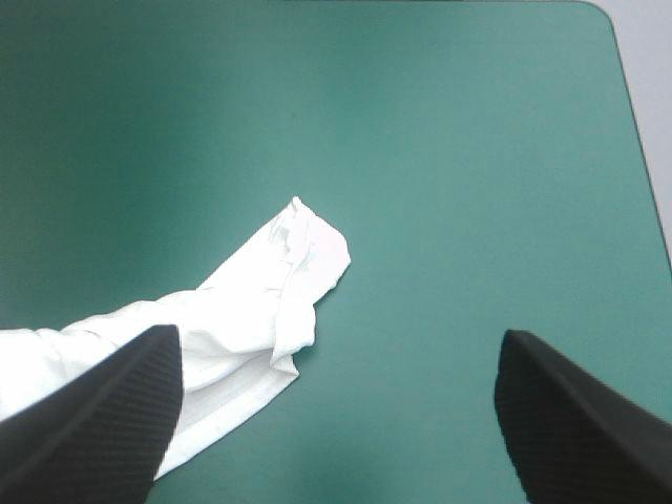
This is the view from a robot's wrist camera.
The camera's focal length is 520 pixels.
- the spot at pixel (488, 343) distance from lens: 387 mm.
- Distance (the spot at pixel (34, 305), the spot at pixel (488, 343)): 345 mm.
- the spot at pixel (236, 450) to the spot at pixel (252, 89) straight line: 303 mm.
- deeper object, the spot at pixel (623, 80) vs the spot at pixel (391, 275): The spot at pixel (623, 80).
